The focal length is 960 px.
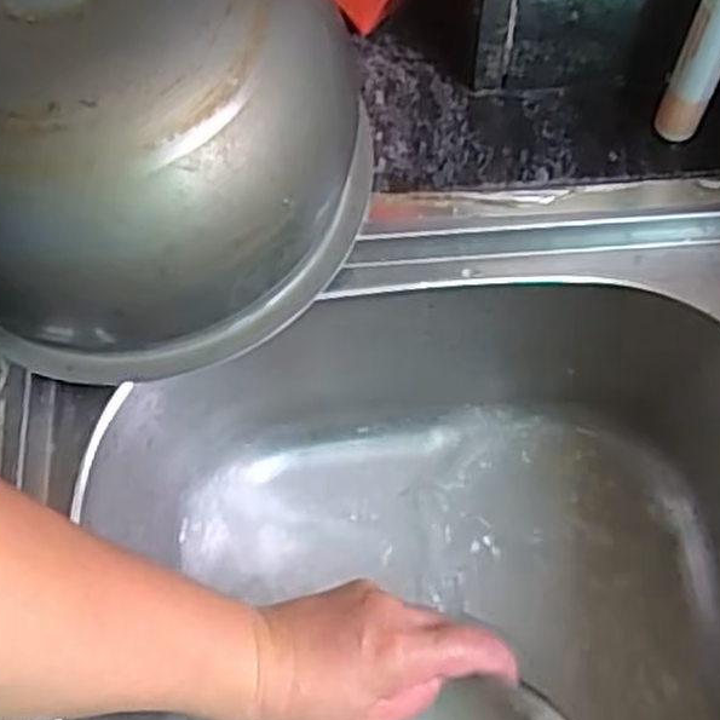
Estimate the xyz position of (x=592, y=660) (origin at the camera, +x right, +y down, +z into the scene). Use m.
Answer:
(0.142, 0.184, 0.586)

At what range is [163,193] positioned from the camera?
13.99 inches

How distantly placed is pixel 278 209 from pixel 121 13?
0.303 ft

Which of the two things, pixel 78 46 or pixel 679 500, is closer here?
pixel 78 46

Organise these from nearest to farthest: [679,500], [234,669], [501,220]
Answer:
[234,669], [501,220], [679,500]

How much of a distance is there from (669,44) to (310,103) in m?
0.197

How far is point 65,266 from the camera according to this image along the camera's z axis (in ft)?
1.222

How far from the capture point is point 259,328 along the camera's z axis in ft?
1.439

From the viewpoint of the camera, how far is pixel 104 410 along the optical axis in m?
0.445

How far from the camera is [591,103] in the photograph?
486mm

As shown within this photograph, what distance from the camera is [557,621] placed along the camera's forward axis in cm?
59.0

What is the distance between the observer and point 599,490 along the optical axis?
23.36 inches

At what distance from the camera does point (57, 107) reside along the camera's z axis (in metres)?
0.346

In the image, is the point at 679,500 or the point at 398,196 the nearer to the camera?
the point at 398,196

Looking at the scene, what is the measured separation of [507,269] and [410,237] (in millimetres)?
51

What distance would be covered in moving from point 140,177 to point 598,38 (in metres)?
0.241

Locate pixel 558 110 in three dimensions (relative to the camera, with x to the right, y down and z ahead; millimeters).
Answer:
(101, -127, 488)

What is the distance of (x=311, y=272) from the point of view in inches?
17.71

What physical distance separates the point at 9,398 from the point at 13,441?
0.020 m

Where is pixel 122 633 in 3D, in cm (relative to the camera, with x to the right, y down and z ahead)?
(-9.1, 10.5, 36.9)

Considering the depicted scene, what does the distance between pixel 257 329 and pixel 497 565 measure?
0.249 meters

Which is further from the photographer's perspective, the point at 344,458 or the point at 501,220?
the point at 344,458

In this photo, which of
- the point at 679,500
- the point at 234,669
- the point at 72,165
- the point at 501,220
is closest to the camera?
the point at 72,165
